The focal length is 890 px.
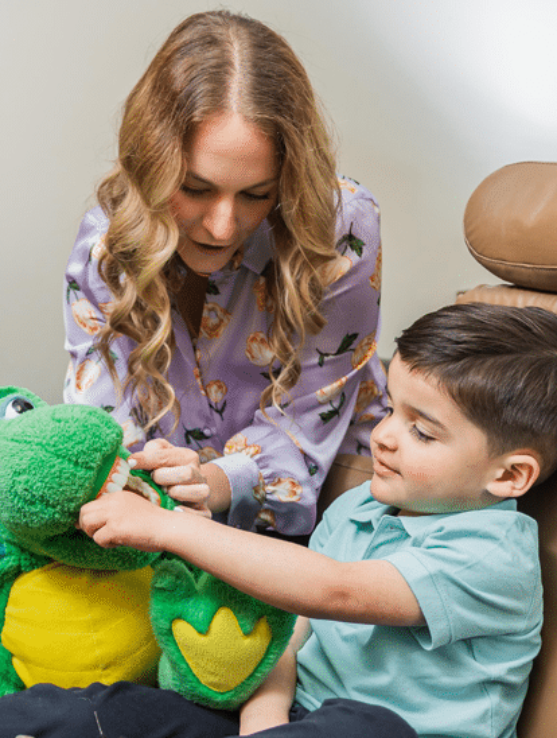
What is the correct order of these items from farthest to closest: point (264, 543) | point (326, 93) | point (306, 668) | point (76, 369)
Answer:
1. point (326, 93)
2. point (76, 369)
3. point (306, 668)
4. point (264, 543)

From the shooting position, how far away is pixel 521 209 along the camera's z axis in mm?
1133

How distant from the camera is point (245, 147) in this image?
1.10 metres

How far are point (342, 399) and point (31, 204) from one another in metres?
0.84

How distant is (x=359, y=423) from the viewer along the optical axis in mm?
1435

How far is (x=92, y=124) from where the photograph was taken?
185 cm

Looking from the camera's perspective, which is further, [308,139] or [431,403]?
[308,139]

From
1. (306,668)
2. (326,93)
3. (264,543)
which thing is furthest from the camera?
(326,93)

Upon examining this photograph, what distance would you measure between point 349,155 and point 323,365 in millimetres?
892

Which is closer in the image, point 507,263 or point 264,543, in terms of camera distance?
point 264,543

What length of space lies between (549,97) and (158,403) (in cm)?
148

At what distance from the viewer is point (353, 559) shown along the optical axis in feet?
3.42

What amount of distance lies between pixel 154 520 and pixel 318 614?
19 cm

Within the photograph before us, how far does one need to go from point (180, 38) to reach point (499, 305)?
0.53 meters

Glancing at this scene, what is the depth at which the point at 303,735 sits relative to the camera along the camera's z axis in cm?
82

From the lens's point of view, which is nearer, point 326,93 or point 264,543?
point 264,543

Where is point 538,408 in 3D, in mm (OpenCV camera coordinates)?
(278, 43, 949)

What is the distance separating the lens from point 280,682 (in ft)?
3.25

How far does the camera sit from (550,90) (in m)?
2.25

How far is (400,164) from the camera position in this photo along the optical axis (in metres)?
2.13

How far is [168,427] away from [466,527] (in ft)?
1.69

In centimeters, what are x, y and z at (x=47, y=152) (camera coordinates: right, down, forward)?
(-46, -43, 182)

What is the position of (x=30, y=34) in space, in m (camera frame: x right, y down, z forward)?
(-0.47, -0.63, 1.75)
